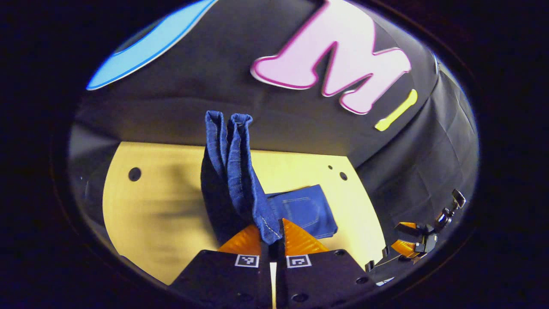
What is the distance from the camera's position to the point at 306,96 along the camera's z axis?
0.223 metres

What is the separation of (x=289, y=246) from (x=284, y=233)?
2.2 centimetres

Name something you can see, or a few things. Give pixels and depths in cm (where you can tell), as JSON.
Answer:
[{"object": "wooden table", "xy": [146, 201]}, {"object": "jeans", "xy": [233, 171], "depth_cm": 10.6}]

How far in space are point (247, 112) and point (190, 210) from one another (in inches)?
12.05

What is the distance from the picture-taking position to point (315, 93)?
218mm

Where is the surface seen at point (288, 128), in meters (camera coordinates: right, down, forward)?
(0.035, -0.078, 0.323)

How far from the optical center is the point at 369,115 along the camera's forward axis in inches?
12.25

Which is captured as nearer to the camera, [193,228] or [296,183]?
[193,228]

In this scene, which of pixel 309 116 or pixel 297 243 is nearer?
pixel 297 243

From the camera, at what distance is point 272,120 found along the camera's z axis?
0.925ft

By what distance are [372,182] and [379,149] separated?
0.899ft

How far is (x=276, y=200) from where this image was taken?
39.0 centimetres

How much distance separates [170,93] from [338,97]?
303mm

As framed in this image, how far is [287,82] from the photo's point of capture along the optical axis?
18.2 centimetres

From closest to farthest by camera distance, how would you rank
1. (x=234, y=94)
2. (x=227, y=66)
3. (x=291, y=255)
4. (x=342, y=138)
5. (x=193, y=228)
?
(x=291, y=255)
(x=227, y=66)
(x=234, y=94)
(x=193, y=228)
(x=342, y=138)

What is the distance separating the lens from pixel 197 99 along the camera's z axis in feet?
0.581

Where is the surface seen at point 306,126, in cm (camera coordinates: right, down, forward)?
(8.2, -8.8, 32.7)

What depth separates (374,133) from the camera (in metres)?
0.440
